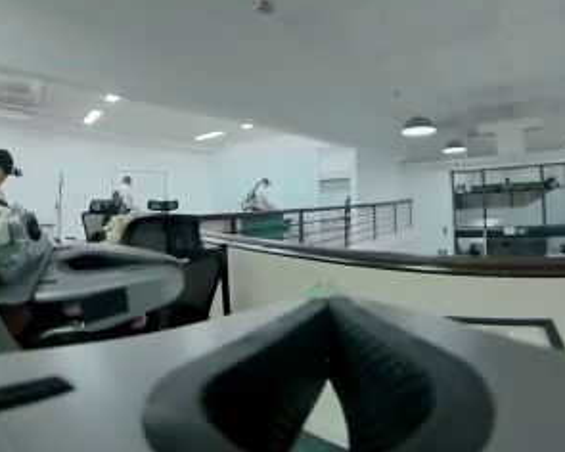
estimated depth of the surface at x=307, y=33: 3.30m
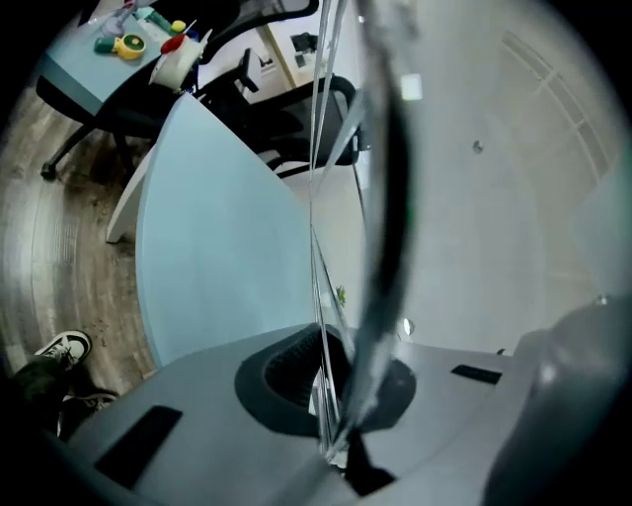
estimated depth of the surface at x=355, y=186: 0.82m
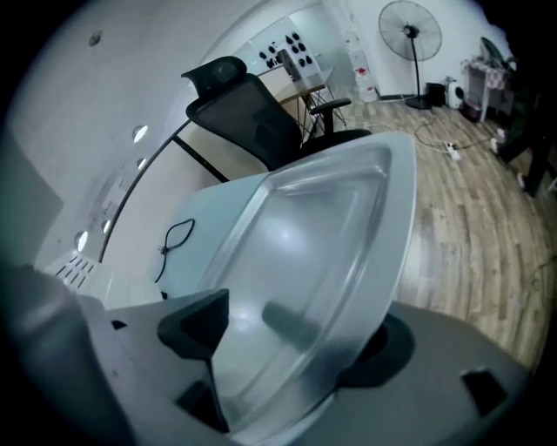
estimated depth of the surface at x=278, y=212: 0.18m
